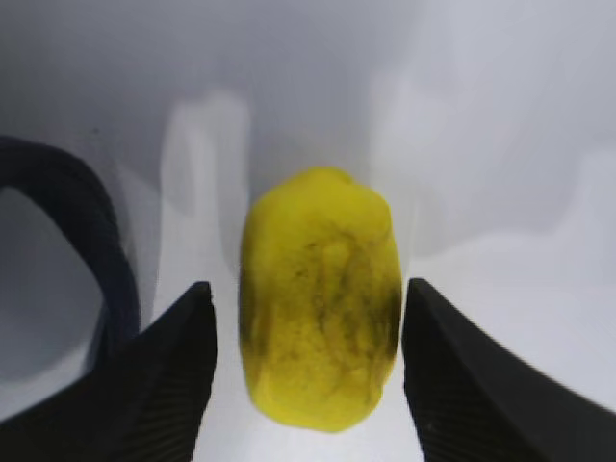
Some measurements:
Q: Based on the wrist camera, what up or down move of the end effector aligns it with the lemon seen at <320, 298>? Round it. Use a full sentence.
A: For the arm to point straight at the lemon seen at <320, 298>, its up/down shift in the gripper's own frame is 1cm up.
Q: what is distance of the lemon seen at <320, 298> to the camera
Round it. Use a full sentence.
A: From where the picture was taken, the lemon seen at <320, 298> is about 11cm away.
